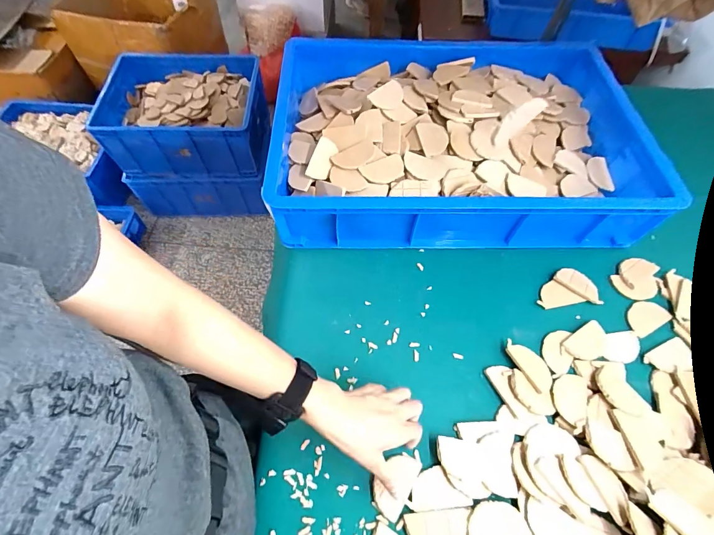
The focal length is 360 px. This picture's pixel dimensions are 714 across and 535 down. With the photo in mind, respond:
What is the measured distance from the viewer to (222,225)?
154.0cm

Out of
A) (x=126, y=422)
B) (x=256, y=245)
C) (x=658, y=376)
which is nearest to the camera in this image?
(x=126, y=422)

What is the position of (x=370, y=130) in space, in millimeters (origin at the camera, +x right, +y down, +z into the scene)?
(23, -223, 586)

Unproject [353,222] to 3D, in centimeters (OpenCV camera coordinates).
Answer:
(-0.6, -7.3, 58.0)

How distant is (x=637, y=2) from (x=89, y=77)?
6.946 feet

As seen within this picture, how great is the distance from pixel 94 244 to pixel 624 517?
0.559 meters

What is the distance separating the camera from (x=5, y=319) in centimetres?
14.0

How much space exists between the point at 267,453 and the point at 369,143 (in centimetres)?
46.3

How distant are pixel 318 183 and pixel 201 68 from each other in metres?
1.169

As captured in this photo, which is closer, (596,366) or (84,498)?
(84,498)

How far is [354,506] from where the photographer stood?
42.2 cm

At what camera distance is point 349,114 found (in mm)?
596

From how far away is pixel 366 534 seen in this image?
1.338 feet

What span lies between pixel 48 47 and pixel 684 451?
250.5cm

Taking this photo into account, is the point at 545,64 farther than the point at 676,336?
Yes

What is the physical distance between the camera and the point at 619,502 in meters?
0.403

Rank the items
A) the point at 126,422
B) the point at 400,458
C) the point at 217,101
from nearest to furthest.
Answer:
the point at 126,422 < the point at 400,458 < the point at 217,101

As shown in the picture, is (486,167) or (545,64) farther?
(545,64)

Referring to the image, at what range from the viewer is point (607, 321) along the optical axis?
54.0cm

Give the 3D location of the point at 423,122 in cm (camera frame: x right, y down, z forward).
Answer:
(11.2, -24.4, 60.5)

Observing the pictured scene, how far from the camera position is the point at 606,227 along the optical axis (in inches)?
23.14

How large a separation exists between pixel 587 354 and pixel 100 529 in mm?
563

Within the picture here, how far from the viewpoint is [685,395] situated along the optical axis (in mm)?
482
